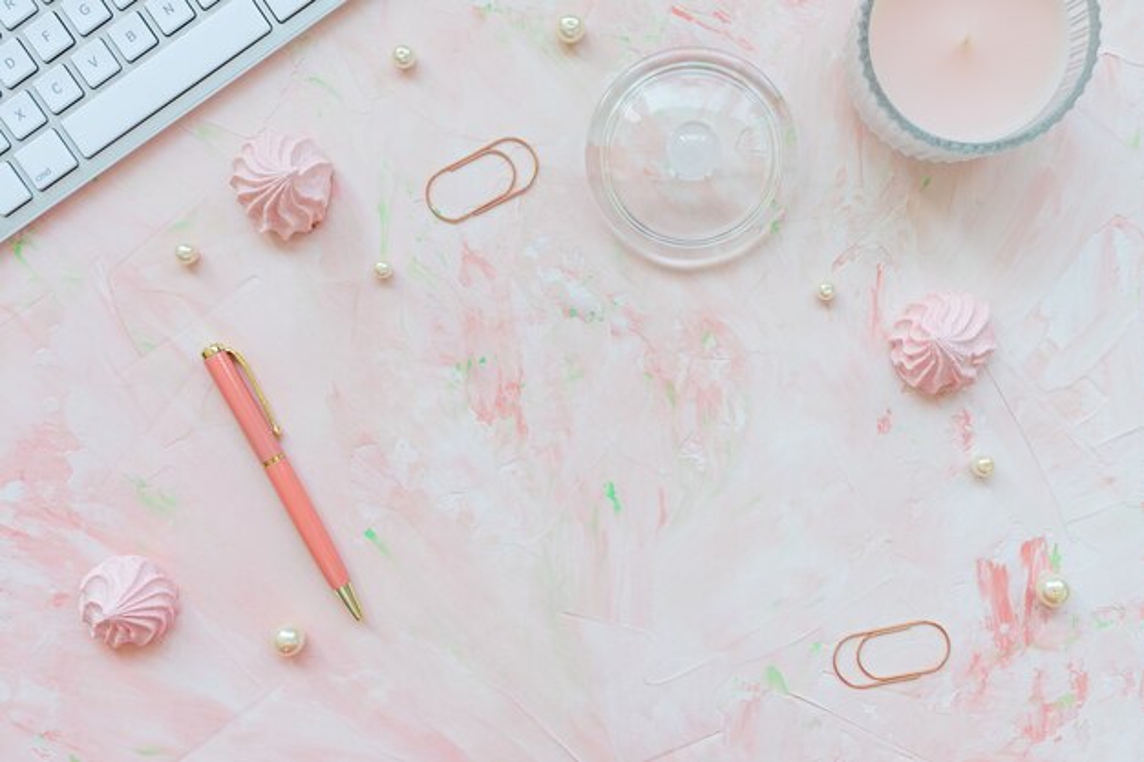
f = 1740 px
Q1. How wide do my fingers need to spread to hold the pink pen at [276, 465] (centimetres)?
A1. 1.0 cm

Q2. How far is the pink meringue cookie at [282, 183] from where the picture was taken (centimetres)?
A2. 70.7 cm

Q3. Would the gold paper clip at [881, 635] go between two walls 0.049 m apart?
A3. Yes

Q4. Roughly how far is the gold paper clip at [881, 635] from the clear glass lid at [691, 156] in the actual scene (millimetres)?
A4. 217 mm

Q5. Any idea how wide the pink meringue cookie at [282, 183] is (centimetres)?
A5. 4.4 cm

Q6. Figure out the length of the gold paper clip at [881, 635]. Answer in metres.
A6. 0.050 m

